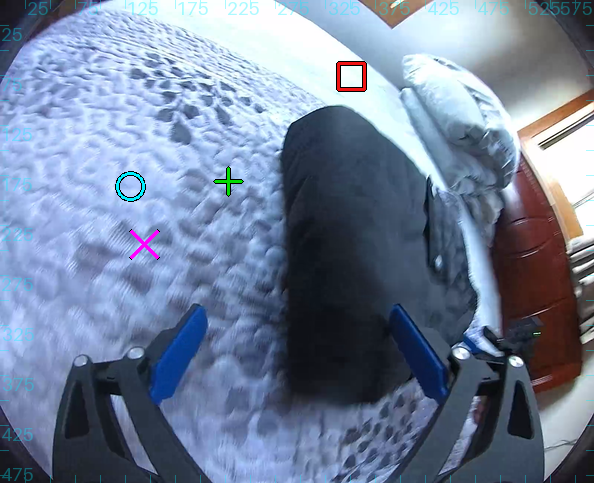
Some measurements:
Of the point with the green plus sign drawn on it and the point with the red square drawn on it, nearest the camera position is the point with the green plus sign drawn on it.
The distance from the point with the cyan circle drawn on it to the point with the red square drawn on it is eighty-two centimetres.
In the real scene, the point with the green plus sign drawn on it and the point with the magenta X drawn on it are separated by nine centimetres, point to point.
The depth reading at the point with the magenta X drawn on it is twelve centimetres.
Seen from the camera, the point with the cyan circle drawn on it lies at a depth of twelve centimetres.
